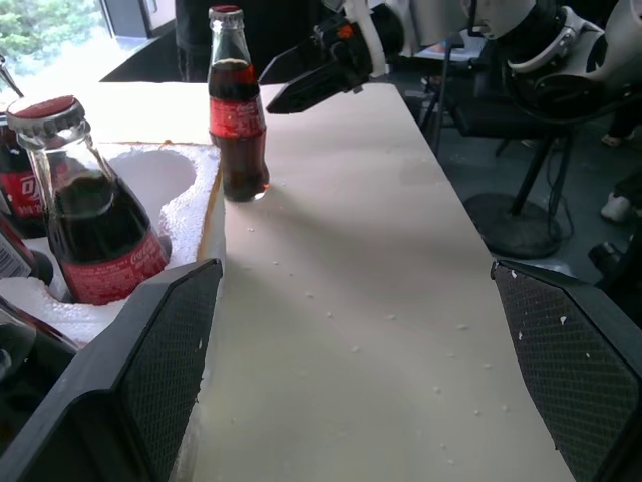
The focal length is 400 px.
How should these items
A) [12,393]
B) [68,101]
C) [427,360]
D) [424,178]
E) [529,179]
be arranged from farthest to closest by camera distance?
[529,179], [424,178], [427,360], [68,101], [12,393]

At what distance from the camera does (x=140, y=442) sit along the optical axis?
0.061 m

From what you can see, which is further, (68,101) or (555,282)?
(68,101)

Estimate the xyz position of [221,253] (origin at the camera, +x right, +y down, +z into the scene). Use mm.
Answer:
(-77, 8, 306)

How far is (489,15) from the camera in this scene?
1.075 feet

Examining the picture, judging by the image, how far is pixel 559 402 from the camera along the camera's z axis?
7.5 cm

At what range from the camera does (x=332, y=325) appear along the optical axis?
29.1cm

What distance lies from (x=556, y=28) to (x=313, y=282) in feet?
0.990

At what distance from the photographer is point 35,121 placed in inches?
5.87

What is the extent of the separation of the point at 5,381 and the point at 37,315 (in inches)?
2.98

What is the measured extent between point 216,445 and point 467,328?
19.1cm

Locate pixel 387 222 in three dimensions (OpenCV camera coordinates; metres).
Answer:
(0.065, -0.020, 0.386)

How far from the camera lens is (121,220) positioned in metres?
0.185

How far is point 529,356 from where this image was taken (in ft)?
0.281

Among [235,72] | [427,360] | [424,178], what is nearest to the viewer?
[427,360]

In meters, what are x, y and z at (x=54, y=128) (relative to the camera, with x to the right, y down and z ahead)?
(-0.105, -0.045, 0.153)

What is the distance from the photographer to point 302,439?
230mm

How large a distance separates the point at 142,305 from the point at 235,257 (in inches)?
10.64

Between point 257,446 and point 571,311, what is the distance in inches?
8.01

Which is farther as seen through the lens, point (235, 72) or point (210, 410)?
point (235, 72)

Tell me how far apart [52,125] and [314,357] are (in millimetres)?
199

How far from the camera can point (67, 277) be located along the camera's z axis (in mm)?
187

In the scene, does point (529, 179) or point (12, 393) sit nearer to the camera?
point (12, 393)
